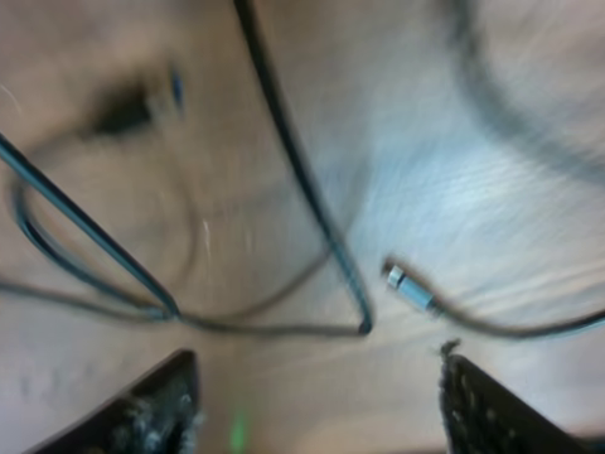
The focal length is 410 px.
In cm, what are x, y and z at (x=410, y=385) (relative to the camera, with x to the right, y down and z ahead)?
(7.2, 10.5, 26.8)

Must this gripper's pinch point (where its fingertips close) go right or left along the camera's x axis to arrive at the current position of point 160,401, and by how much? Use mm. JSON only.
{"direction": "left", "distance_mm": 29}

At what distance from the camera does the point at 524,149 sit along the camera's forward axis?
0.466ft

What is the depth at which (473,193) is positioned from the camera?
0.158m

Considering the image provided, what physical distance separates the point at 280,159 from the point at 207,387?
0.206 m

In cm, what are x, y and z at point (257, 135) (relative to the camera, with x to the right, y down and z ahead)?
(-1.6, -3.3, 14.9)

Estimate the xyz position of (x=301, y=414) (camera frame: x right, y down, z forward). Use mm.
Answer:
(0, 144, 313)

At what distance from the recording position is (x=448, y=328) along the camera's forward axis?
221mm

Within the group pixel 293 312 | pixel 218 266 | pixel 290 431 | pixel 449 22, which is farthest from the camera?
pixel 290 431

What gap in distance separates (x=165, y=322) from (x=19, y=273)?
0.078 metres

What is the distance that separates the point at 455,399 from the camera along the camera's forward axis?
0.259 feet

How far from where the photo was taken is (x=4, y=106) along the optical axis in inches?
5.95

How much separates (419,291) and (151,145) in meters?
0.138

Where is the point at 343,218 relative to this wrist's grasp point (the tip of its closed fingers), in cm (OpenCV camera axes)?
(1.3, -3.7, 7.8)

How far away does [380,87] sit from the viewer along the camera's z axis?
0.132 metres

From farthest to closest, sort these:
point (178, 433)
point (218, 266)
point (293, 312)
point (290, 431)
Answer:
point (290, 431)
point (293, 312)
point (218, 266)
point (178, 433)

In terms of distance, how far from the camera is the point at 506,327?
21.5cm

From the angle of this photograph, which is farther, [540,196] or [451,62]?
[540,196]

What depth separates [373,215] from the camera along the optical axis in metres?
0.170

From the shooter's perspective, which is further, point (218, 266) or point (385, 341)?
point (385, 341)

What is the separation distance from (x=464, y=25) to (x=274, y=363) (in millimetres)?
216

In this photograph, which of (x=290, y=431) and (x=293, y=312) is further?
(x=290, y=431)

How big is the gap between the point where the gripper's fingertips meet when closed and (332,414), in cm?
24.0

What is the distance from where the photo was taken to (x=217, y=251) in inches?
7.63

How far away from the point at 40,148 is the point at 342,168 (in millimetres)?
116

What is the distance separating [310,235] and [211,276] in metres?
0.060

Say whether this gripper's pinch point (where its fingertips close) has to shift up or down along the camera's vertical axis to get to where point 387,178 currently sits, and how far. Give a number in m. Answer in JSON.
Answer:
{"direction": "up", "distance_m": 0.053}
